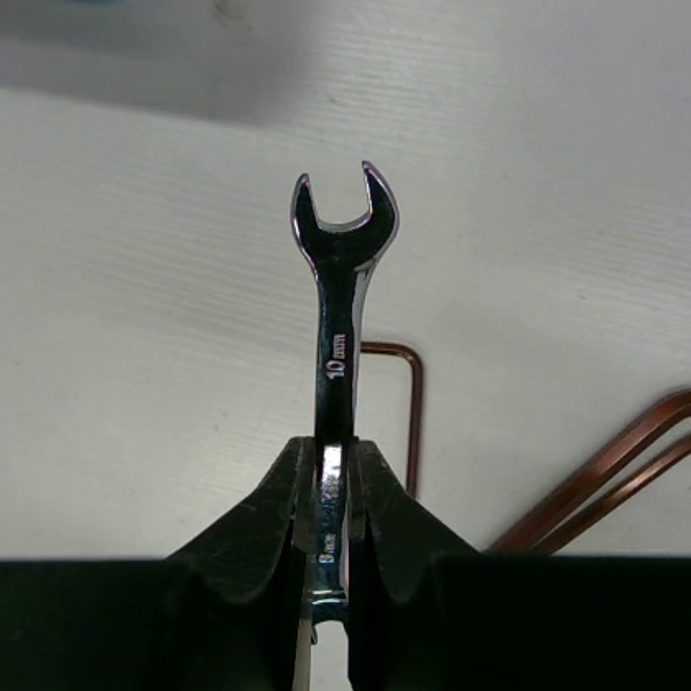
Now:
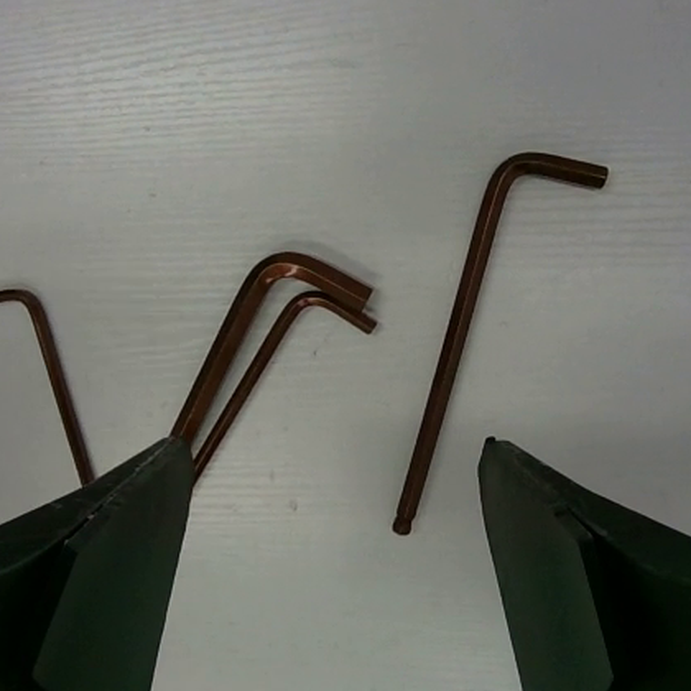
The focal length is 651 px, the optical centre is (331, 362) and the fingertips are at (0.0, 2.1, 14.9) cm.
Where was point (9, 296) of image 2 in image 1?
[398, 352]
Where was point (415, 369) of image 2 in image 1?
out of view
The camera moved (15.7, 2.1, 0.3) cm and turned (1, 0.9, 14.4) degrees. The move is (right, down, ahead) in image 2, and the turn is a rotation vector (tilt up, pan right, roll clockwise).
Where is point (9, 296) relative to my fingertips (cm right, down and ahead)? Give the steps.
In image 1: (398, 352)
Lens distortion: small
With the camera's turn undone = (398, 352) rotated by (-1, -0.9, -14.4) degrees = (385, 348)
Shift in x = 385 − 9 = 376 px
Pixels from centre = 385 − 331 = 54 px
Depth = (focal length × move right − pixels from centre × move ahead) ÷ shift = (651 × 15.7 − 54 × 0.3) ÷ 376 = (10220.7 − 16.2) ÷ 376 = 10204.5 ÷ 376 = 27.1 cm
Right of the camera ≈ -13.6 cm
Down from the camera ≈ -2.8 cm
Offset = (right, down, depth) − fingertips = (-13.6, -2.8, 27.1) − (0.0, 2.1, 14.9) = (-13.6, -4.9, 12.2) cm
Is that point where the fingertips would close? no
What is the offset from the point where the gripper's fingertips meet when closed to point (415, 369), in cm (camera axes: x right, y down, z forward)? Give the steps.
In image 1: out of view, so can't triangulate
Depth ≈ 25.7 cm
Right of the camera = (x − centre x) × depth ÷ focal length = (415 − 331) × 25.7 ÷ 651 = 3.3 cm
Down from the camera = (y − centre y) × depth ÷ focal length = (369 − 362) × 25.7 ÷ 651 = 0.3 cm
Offset = (right, down, depth) − fingertips = (3.3, 0.3, 25.7) − (0.0, 2.1, 14.9) = (3.3, -1.8, 10.8) cm
Is that point where the fingertips would close? no
